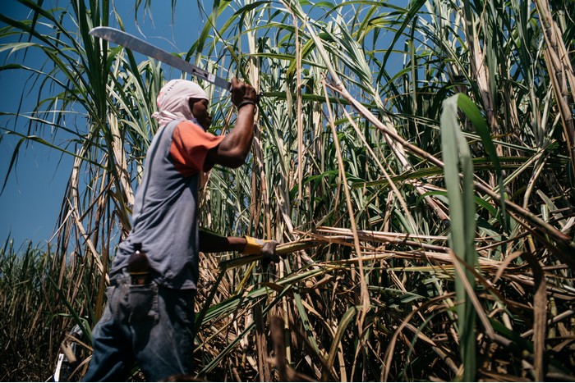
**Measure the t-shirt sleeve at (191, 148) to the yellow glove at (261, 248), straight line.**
0.55 m.

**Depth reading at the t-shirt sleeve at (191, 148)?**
2.59 m.

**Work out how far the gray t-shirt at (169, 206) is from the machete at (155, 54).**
0.64 m.

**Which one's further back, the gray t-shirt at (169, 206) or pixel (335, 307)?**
Pixel (335, 307).

